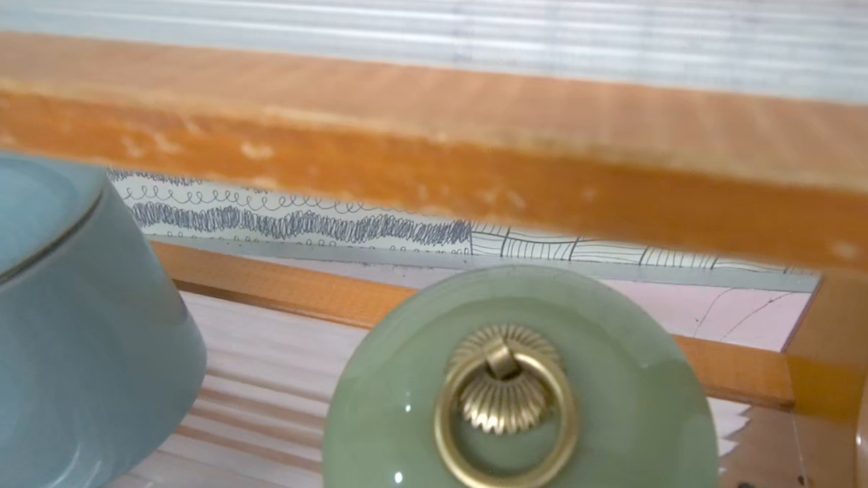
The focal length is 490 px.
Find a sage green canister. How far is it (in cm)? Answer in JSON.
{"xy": [520, 435], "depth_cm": 7.8}
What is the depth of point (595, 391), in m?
0.083
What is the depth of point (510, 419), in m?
0.079
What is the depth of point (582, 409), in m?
0.081
